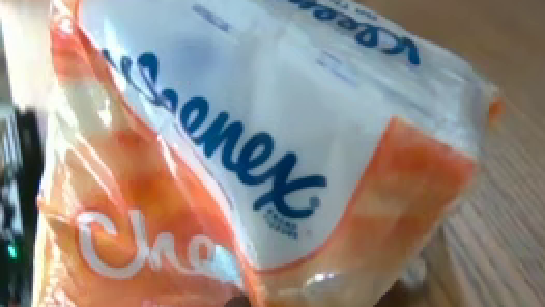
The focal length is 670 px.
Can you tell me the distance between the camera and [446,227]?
229mm

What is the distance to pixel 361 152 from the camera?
76mm

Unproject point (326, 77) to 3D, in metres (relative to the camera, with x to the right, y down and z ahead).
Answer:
(0.006, -0.009, 0.078)

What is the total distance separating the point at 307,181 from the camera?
0.08m

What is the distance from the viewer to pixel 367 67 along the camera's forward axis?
0.08 m

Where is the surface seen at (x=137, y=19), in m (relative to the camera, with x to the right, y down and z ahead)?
(-0.017, -0.017, 0.085)

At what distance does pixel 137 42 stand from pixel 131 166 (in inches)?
0.80

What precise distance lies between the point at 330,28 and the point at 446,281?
0.531 feet

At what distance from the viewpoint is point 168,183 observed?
0.312 ft

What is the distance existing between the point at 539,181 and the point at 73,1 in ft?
0.51

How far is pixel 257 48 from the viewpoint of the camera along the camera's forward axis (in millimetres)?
81

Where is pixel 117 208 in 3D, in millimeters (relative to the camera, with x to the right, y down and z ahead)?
(-23, 8, 100)

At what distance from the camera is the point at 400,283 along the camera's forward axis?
0.805 feet

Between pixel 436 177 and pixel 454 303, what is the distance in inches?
6.28

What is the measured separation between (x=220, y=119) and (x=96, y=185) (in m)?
0.03

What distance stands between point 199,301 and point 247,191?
1.18 inches

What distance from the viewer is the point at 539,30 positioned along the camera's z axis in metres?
0.20

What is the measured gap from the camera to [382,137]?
75 millimetres
